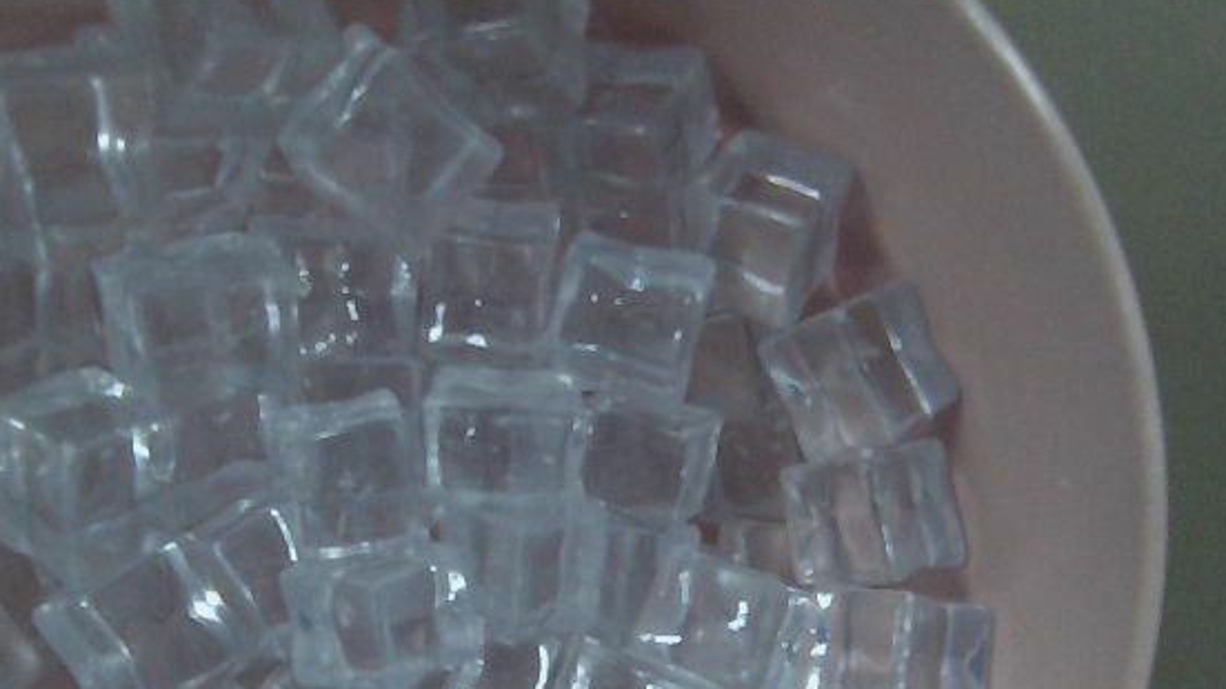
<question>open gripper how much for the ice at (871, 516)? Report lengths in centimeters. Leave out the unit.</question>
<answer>3.0</answer>
